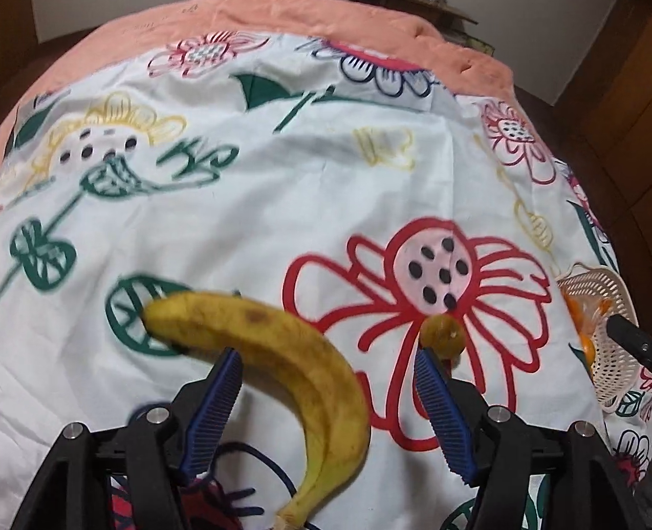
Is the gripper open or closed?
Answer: Open
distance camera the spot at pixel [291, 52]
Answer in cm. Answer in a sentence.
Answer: Measured from the camera, the spot at pixel [291, 52] is 37.0 cm away.
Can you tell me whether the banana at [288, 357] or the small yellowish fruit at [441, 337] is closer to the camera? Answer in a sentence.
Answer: Of the banana at [288, 357] and the small yellowish fruit at [441, 337], the shallower in depth is the banana.
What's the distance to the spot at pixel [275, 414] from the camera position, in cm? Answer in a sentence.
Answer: Along the camera's viewing axis, the spot at pixel [275, 414] is 13.6 cm out.
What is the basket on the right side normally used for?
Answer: It is used for holding or carrying things such as fruit.
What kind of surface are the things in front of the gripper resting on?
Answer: A white cloth with a floral pattern
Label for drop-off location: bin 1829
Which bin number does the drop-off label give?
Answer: The drop-off label gives bin 1829.
